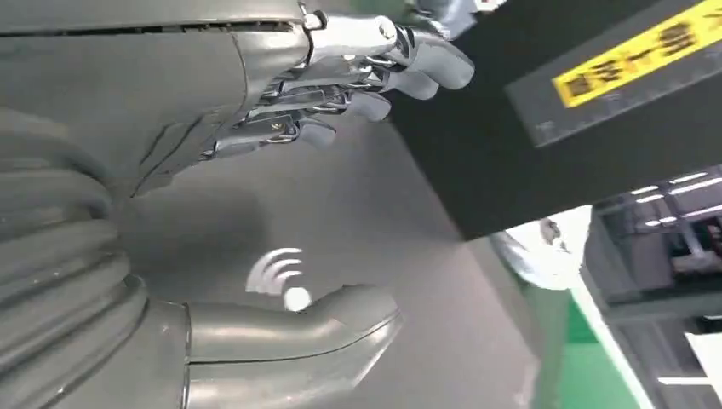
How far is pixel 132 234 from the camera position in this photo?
0.512 feet

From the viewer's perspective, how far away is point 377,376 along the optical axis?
0.229m

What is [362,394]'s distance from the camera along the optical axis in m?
0.216

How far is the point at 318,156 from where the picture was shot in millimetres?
253

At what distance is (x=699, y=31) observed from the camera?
0.683 ft

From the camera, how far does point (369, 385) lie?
221mm

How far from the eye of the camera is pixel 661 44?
0.219 metres
